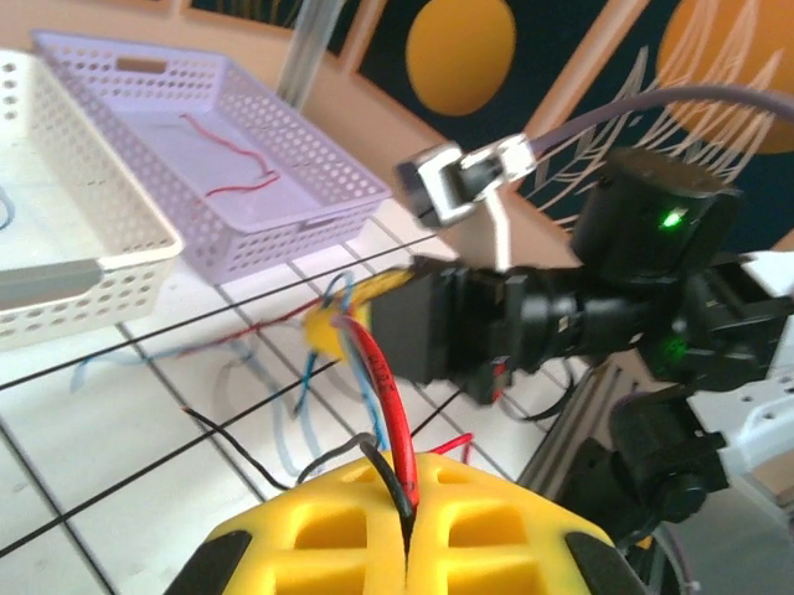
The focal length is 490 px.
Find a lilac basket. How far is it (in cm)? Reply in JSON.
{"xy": [166, 105], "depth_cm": 65.5}
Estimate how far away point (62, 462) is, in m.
0.300
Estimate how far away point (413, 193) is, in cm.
26.1
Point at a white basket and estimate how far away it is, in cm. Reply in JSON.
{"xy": [89, 248], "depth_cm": 42.6}
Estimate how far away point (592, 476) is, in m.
0.455
